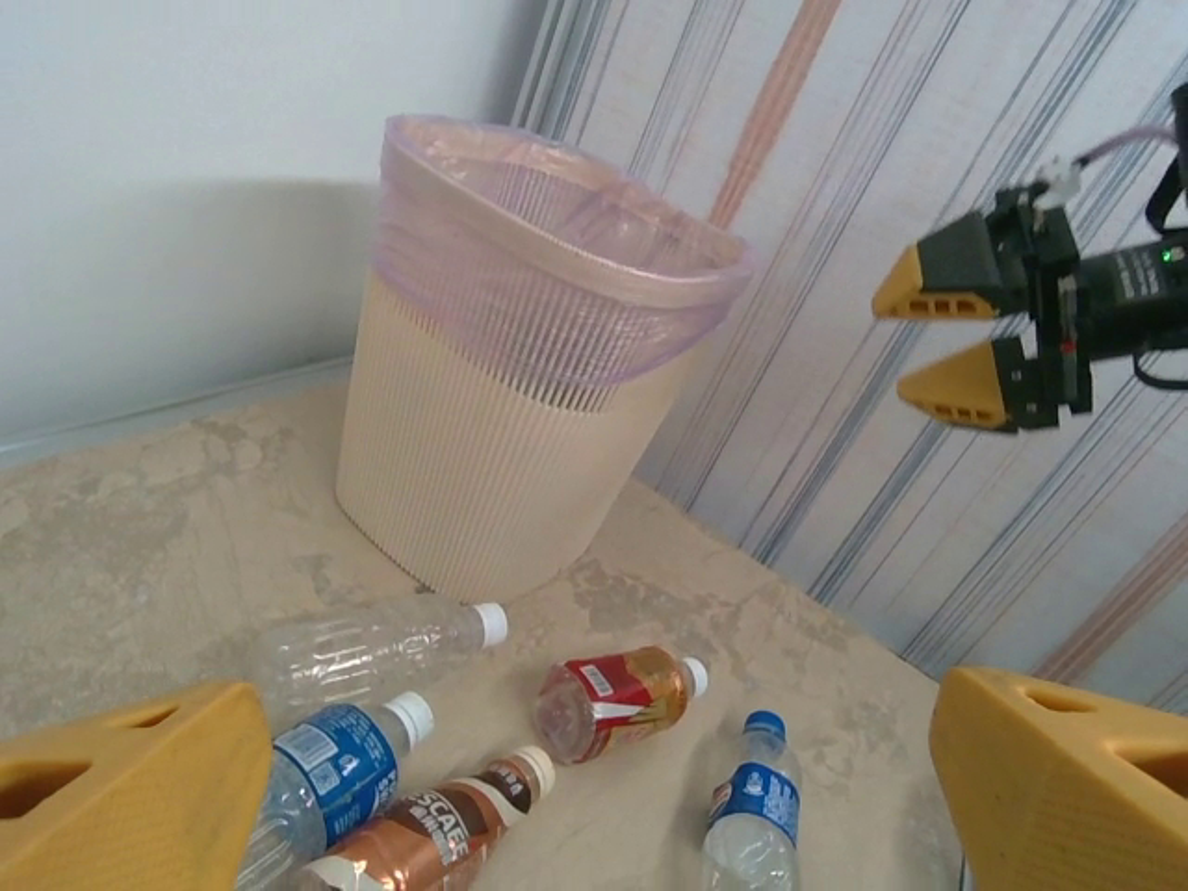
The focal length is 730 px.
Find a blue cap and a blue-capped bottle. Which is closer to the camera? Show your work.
Blue cap: at (769, 723), depth ≈ 53.0 cm
Blue-capped bottle: at (748, 852), depth ≈ 42.6 cm
Depths: 42.6 < 53.0
Closer: blue-capped bottle
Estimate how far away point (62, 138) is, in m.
0.52
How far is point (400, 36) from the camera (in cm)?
70.8
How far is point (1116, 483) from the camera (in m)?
0.65
